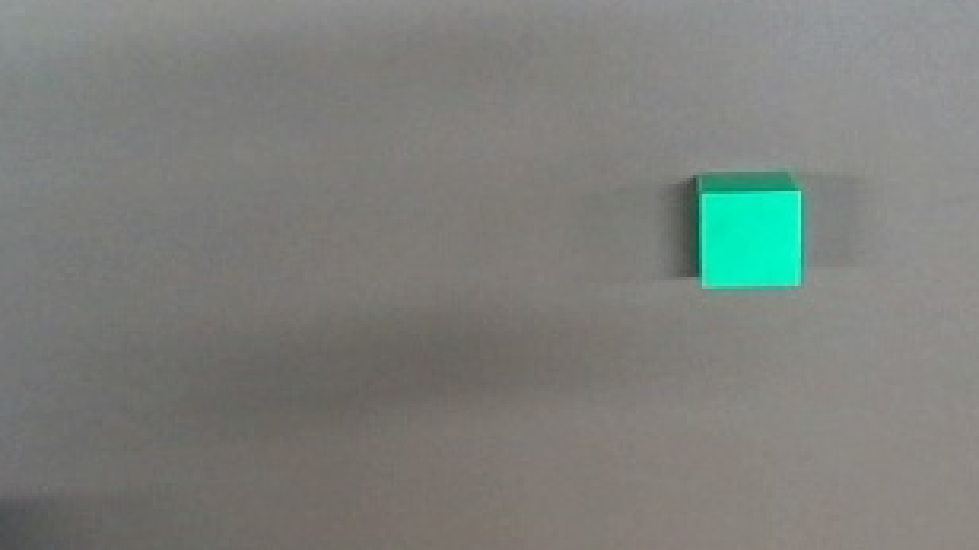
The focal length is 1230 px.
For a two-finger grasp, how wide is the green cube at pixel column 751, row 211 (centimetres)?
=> 4 centimetres
